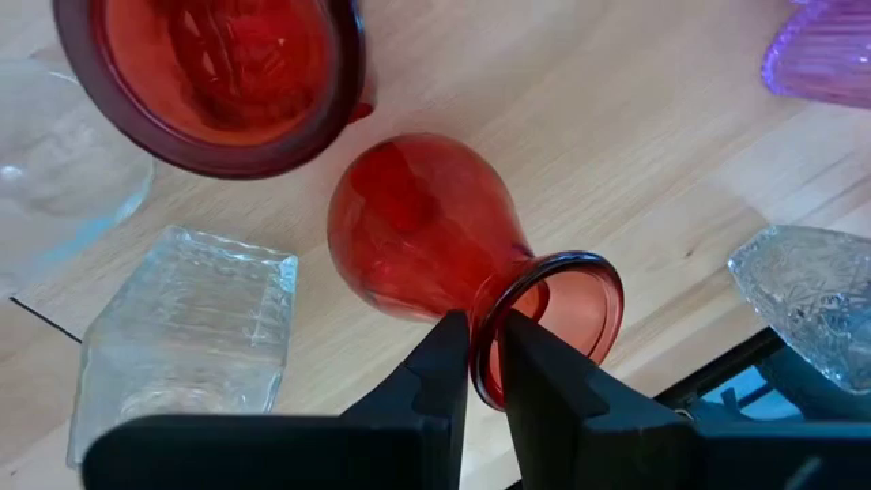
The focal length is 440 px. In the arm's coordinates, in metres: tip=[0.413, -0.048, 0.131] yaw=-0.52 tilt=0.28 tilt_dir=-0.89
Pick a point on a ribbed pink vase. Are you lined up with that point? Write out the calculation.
Ribbed pink vase: at (818, 59)
Going straight down, the gripper lands at: (407, 202)
Gap right in the image ≈ 0.171 m
Gap up in the image ≈ 0.055 m
Image right, in the arm's axes = (cos(yaw), sin(yaw)) = (cos(-0.52), sin(-0.52)) = (0.868, -0.497)
Image up, in the arm's axes = (-sin(yaw), cos(yaw)) = (0.497, 0.868)
Move = gap right * image right + gap up * image up = 0.171 * (0.868, -0.497) + 0.055 * (0.497, 0.868) = (0.176, -0.037) m
Goal = tip + move = (0.413, -0.048) + (0.176, -0.037) = (0.589, -0.085) m
Length of the move = sqrt(0.176^2 + (-0.037)^2) = 0.180 m
Lined up (within 0.02 m)? 0.180 >= 0.02, so no
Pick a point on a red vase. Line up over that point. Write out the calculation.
Red vase: at (433, 257)
Going straight down, the gripper lands at: (407, 202)
Gap right in the image ≈ -0.007 m (measured in the arm's xy plane; from this camera angle, the point appears right of the landing spot)
Gap up in the image ≈ 0.011 m (measured in the arm's xy plane; from this camera angle, the point appears below the landing spot)
Image right, in the arm's axes = (cos(yaw), sin(yaw)) = (cos(-0.52), sin(-0.52)) = (0.868, -0.497)
Image up, in the arm's axes = (-sin(yaw), cos(yaw)) = (0.497, 0.868)
Move = gap right * image right + gap up * image up = -0.007 * (0.868, -0.497) + 0.011 * (0.497, 0.868) = (-0.001, 0.013) m
Goal = tip + move = (0.413, -0.048) + (-0.001, 0.013) = (0.412, -0.035) m
Length of the move = sqrt((-0.001)^2 + 0.013^2) = 0.013 m
Lined up before the move (within 0.02 m)? 0.013 < 0.02, so yes
